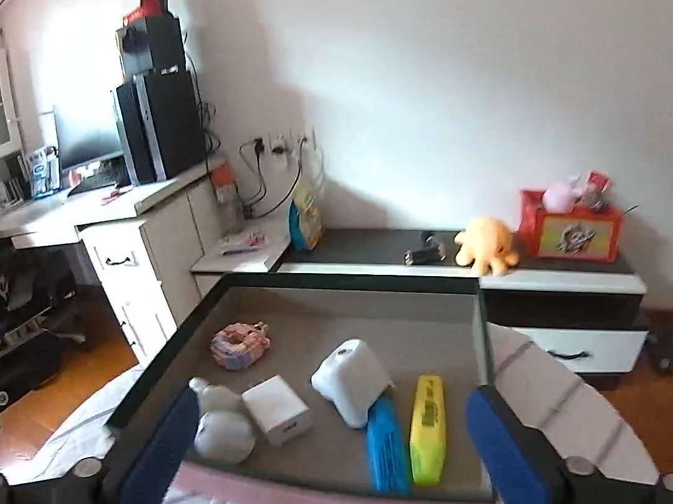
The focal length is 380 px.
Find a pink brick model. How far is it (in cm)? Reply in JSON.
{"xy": [241, 346], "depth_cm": 36.1}
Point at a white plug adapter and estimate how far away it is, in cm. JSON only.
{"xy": [353, 381], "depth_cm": 28.3}
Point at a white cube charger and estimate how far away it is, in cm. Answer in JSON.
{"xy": [275, 409], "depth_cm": 29.0}
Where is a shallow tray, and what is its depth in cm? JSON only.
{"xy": [482, 335], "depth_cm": 30.7}
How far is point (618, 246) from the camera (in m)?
1.179
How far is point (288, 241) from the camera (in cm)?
130.5
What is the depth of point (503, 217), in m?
1.269
